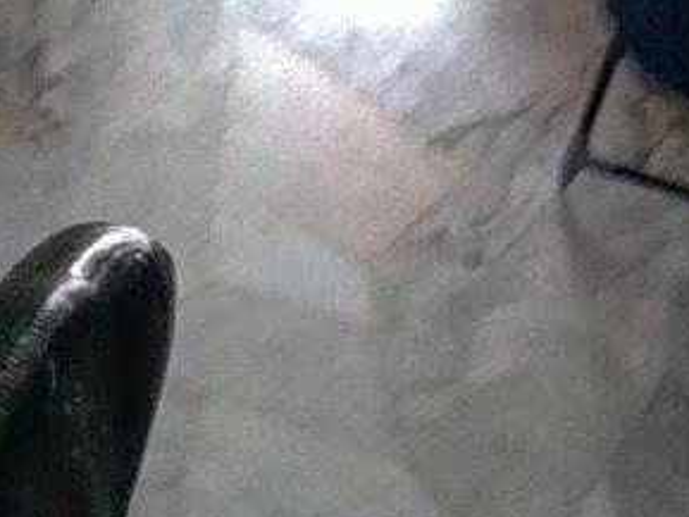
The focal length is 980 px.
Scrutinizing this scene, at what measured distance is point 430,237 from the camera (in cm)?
101.4

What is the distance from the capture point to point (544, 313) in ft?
3.21

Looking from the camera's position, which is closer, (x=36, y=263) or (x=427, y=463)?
(x=36, y=263)

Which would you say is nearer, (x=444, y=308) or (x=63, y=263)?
(x=63, y=263)

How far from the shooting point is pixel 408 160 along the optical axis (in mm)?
1080

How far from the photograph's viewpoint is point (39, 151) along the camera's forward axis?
992 mm

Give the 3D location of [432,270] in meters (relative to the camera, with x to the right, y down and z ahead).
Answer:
(0.091, 0.012, 0.987)

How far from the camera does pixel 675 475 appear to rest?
890 millimetres

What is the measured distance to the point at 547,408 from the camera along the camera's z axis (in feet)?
2.98

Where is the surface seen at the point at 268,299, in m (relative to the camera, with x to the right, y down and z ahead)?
(-0.071, 0.038, 0.930)

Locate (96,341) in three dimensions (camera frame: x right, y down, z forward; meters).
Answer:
(-0.020, 0.007, 0.079)

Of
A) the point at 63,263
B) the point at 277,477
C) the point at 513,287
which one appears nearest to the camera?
the point at 63,263

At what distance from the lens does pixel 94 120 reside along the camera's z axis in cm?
103.0

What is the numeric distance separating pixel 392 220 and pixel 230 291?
19.6 cm

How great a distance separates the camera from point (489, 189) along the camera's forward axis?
3.531 ft

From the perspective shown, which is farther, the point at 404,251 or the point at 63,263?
the point at 404,251

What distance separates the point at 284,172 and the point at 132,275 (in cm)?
95.1

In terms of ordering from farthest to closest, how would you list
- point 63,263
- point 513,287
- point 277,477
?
point 513,287
point 277,477
point 63,263

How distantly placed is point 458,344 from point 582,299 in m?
0.16

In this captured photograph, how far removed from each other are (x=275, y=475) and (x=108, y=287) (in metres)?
0.77

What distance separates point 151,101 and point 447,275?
37.3 centimetres

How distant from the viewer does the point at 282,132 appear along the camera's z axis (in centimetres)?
106.9

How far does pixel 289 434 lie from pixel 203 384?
0.09 meters
